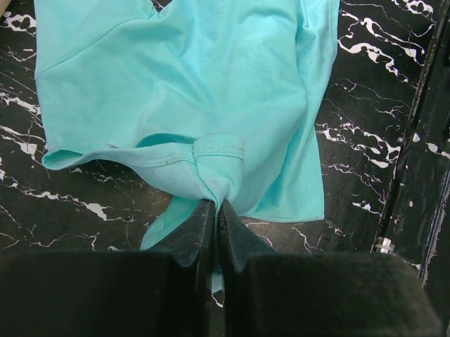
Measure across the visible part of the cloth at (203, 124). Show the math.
Actual size: about 32.0 cm
Edges: (43, 124), (313, 124)
Apparent size = 313 - 43 = 270 px
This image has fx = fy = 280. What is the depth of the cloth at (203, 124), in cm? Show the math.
Depth = focal length * actual size / apparent size = 280 * 32.0 / 270 = 33.2 cm
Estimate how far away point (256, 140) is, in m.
0.294
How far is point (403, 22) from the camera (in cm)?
40.7
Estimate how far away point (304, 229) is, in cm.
35.2
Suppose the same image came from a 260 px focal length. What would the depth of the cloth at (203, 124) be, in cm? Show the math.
Depth = focal length * actual size / apparent size = 260 * 32.0 / 270 = 30.8 cm
